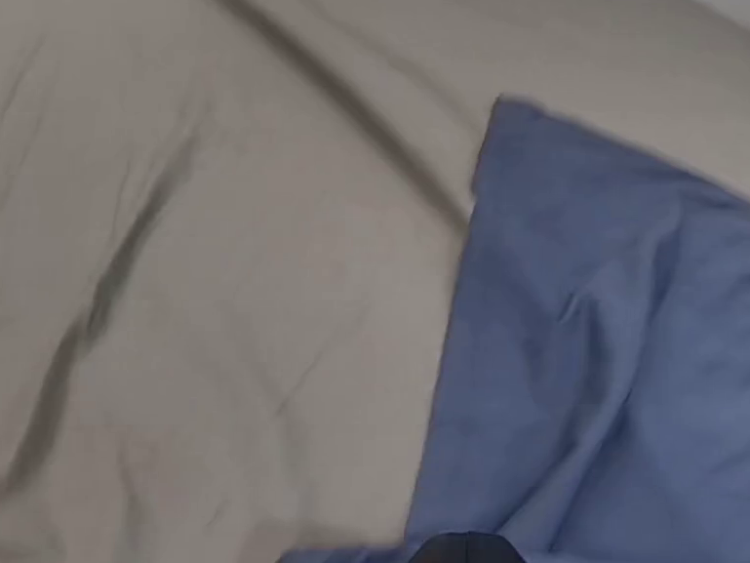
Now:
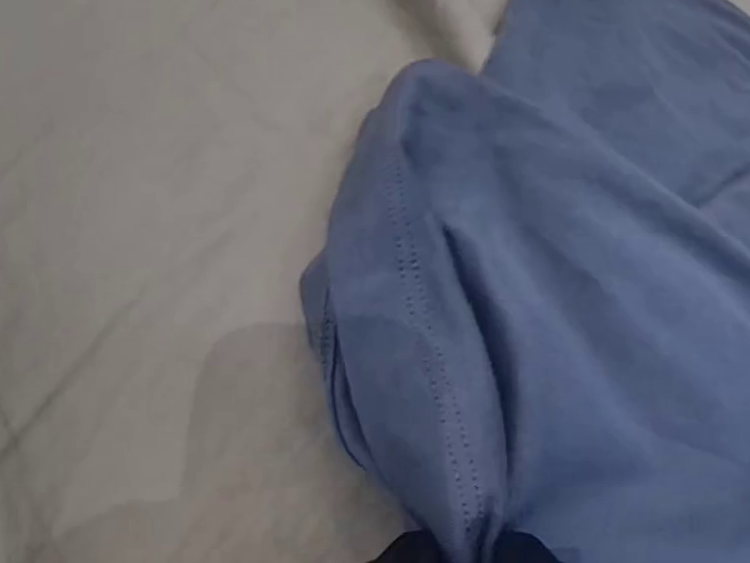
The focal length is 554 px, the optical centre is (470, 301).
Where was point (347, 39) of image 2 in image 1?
[401, 210]
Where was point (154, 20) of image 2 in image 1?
[298, 206]
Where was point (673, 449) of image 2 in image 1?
[605, 387]
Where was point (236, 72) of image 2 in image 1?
[352, 232]
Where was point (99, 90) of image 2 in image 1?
[284, 244]
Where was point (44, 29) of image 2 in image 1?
[235, 212]
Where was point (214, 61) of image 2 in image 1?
[338, 228]
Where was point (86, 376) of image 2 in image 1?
[320, 371]
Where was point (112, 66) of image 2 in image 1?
[285, 232]
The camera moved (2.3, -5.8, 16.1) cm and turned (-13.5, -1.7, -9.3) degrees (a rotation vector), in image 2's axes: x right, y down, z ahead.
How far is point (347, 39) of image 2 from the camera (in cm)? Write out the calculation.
Match in image 1: (401, 210)
Lens distortion: too large to triangulate
Estimated depth ≈ 17.0 cm
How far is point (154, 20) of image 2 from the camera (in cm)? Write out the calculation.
Match in image 1: (298, 206)
Lens distortion: too large to triangulate
Estimated depth ≈ 14.8 cm
